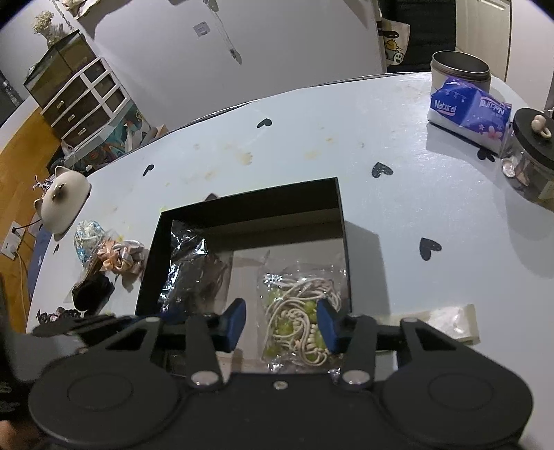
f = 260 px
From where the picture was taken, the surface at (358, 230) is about 0.264 m away.
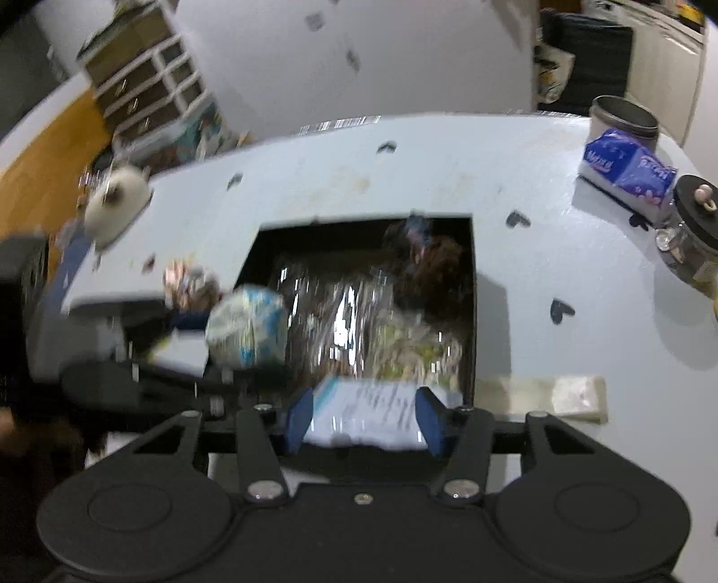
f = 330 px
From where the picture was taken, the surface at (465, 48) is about 0.767 m away.
